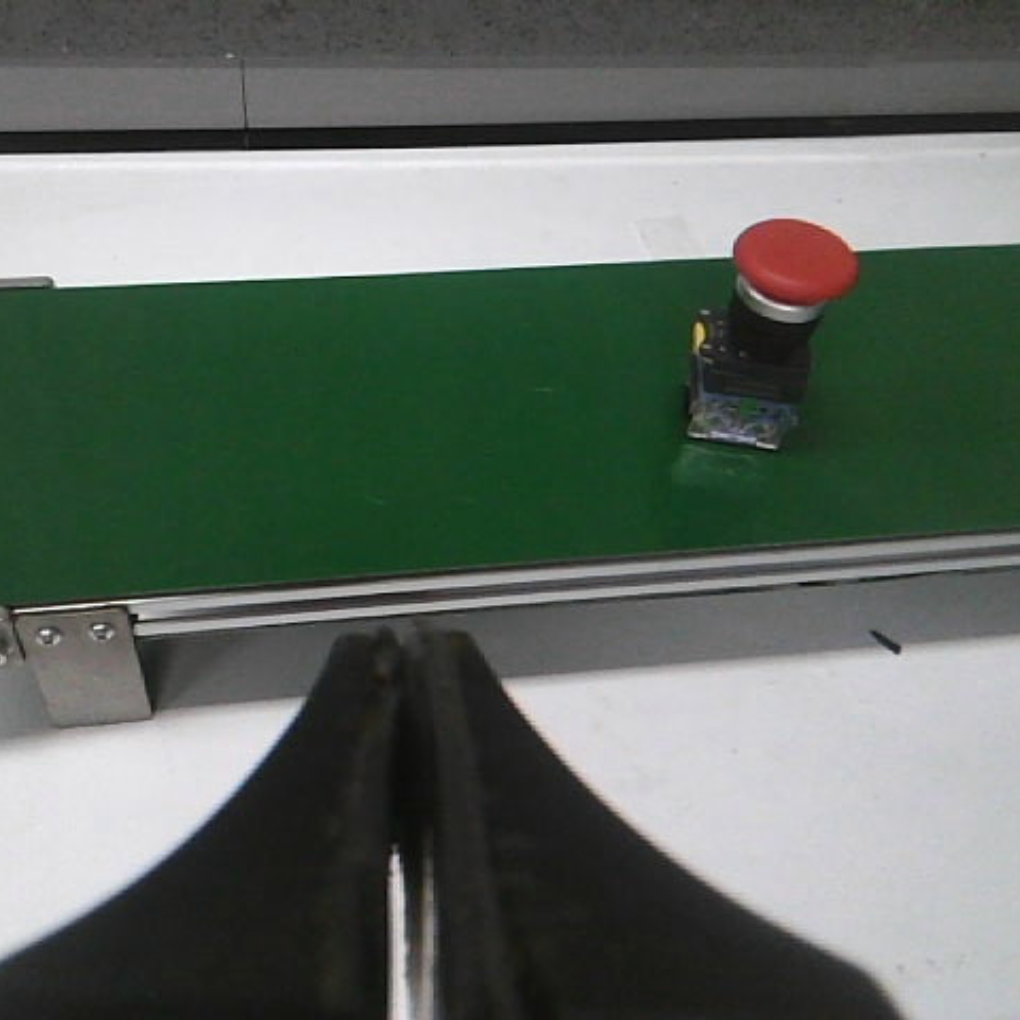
Tell me if the red button would slide into a 0.02 m opening without touching the sides.
Answer: no
